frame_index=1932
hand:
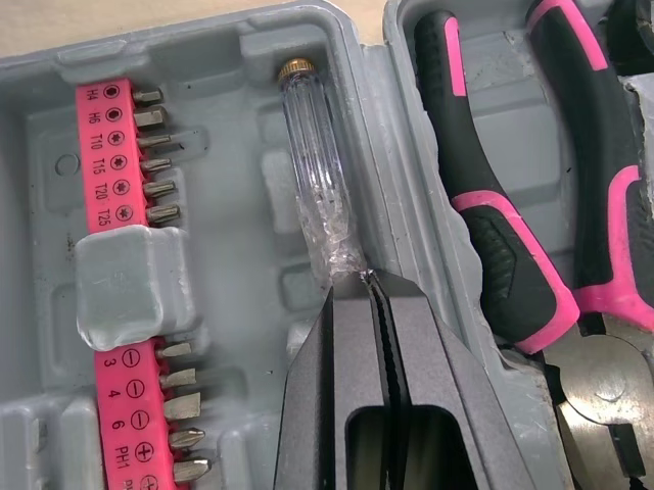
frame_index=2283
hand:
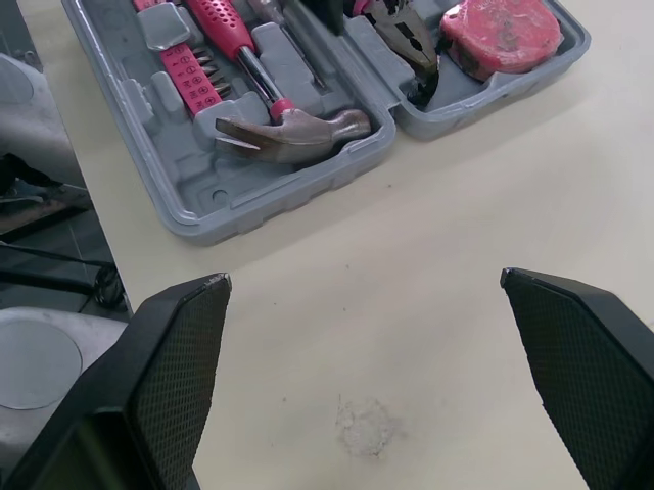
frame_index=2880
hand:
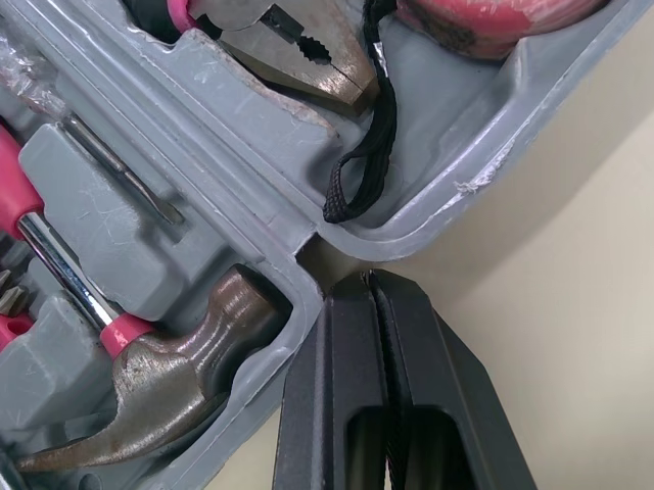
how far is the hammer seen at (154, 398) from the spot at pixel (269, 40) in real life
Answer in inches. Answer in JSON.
{"answer_in": 3.6}
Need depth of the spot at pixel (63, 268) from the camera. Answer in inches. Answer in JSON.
{"answer_in": 4.3}
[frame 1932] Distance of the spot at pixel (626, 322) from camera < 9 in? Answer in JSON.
{"answer": true}
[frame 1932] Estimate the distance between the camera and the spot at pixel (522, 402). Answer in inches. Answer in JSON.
{"answer_in": 3.9}
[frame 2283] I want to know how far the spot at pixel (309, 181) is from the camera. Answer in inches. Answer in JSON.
{"answer_in": 7.3}
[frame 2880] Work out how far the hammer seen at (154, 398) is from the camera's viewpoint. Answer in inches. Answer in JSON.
{"answer_in": 3.7}
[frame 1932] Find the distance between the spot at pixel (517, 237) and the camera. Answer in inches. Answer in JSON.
{"answer_in": 4.1}
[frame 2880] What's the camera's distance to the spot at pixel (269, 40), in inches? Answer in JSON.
{"answer_in": 3.9}
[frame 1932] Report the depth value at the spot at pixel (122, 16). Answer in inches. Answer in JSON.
{"answer_in": 5.7}
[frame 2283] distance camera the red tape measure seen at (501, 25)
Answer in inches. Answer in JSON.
{"answer_in": 8.7}
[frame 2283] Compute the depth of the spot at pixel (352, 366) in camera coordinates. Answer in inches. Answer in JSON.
{"answer_in": 6.9}
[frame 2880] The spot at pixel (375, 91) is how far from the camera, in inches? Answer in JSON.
{"answer_in": 3.8}
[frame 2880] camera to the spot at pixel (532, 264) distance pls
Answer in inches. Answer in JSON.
{"answer_in": 3.8}
